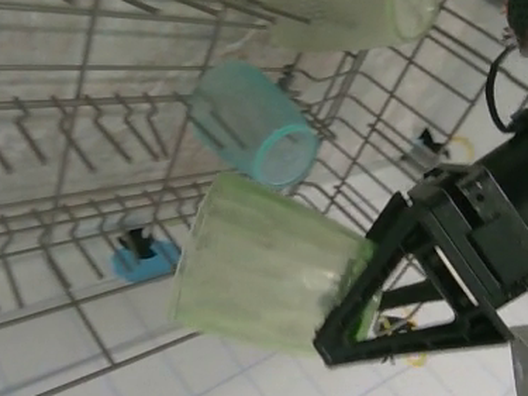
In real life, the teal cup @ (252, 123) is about 11.5 cm long.
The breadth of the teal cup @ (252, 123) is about 7.0 cm.
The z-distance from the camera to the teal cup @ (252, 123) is 40.4 cm.
